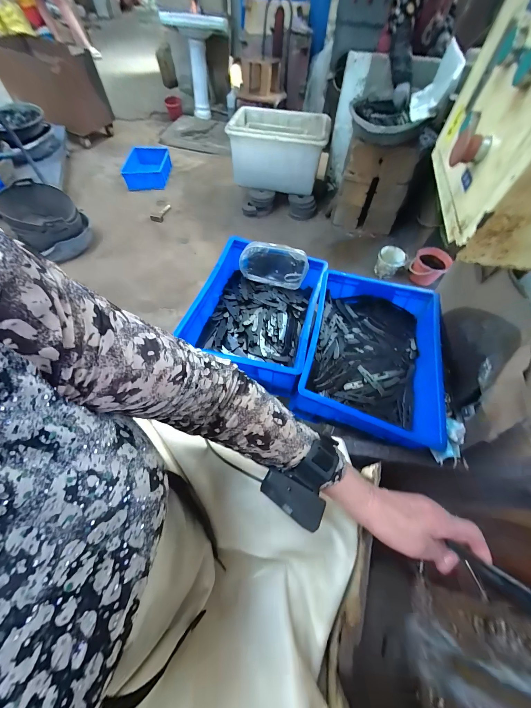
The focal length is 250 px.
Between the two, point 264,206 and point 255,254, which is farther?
point 264,206

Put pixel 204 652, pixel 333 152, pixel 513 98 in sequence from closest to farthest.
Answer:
pixel 513 98, pixel 204 652, pixel 333 152

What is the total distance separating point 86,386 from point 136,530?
0.111 m

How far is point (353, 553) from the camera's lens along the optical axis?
326mm

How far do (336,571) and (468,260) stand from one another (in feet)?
1.480

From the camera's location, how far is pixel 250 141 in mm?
1788

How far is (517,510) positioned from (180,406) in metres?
0.496

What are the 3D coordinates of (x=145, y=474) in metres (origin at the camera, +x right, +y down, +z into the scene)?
(-0.097, 0.097, 0.206)

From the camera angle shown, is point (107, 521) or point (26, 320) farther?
point (107, 521)

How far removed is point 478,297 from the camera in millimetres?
514

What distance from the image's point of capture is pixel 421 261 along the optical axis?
5.609 ft

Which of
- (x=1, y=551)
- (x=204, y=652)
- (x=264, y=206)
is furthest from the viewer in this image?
(x=264, y=206)

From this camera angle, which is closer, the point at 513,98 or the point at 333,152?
the point at 513,98

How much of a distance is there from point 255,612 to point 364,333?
61.0 cm

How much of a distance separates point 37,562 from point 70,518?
23mm

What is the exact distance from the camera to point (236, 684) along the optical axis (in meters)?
0.306

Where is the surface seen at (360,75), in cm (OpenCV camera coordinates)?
(68.9, -202.4, 184.3)

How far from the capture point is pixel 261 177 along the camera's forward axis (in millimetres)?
2143

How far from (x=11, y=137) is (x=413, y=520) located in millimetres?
2981

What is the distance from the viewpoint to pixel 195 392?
24.0 centimetres

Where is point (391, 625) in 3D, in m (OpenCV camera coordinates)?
(0.182, 0.391, 0.366)

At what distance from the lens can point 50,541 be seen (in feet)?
0.491

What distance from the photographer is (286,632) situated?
344 millimetres
